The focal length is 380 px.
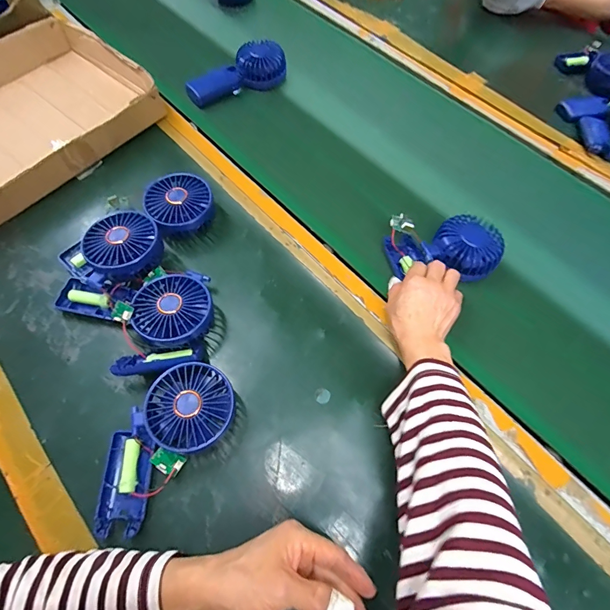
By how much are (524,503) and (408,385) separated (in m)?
0.167

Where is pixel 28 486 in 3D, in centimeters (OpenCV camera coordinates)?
(-27.5, 18.0, 37.8)

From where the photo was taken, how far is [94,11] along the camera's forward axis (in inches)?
31.58

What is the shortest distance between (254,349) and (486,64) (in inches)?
34.66

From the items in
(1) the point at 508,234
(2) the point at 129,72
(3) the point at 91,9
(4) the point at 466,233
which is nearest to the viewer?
(4) the point at 466,233

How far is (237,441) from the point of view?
1.307 ft

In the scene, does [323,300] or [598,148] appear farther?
[598,148]

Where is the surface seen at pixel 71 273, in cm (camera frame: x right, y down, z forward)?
(-29.7, -4.0, 48.3)

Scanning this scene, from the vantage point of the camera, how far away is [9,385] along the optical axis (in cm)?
42.7

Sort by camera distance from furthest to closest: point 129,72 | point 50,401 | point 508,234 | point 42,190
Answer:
point 508,234, point 129,72, point 42,190, point 50,401

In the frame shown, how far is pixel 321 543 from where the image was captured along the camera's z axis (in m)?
0.301

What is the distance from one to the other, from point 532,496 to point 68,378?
1.665 feet

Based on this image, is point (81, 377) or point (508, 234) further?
point (508, 234)

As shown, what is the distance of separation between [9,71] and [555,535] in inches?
40.16

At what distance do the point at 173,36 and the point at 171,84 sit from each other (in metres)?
0.094

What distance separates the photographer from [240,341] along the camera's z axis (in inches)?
17.86

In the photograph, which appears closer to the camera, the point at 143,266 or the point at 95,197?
the point at 143,266

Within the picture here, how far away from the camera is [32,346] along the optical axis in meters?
0.444

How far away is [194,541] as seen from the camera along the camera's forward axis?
14.08 inches

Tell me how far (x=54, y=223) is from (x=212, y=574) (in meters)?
0.498

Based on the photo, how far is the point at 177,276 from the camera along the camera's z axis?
44.0 cm

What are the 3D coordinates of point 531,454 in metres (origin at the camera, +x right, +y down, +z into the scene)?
(0.237, 0.157, 0.398)

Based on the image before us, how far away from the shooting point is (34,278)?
0.492 m
